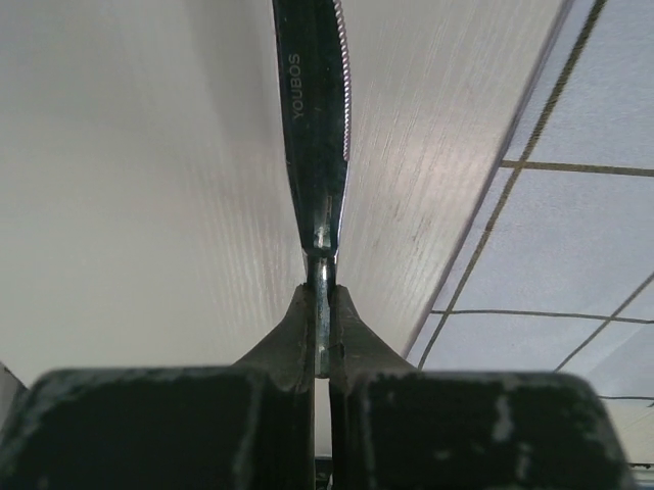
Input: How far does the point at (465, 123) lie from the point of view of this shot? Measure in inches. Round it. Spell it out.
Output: five inches
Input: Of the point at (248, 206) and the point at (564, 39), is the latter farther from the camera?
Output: no
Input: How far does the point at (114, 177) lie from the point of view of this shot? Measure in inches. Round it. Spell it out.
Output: five inches
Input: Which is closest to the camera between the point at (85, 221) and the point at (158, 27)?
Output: the point at (158, 27)
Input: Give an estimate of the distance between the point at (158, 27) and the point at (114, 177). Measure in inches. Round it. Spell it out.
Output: two inches
